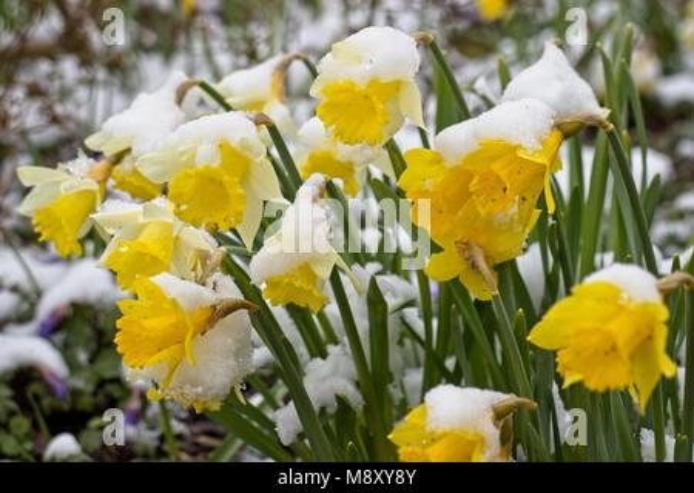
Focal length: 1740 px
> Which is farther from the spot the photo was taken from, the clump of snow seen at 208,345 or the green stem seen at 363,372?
The green stem.
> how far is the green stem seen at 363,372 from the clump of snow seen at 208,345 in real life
7 in.
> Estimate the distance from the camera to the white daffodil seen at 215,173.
36 in.
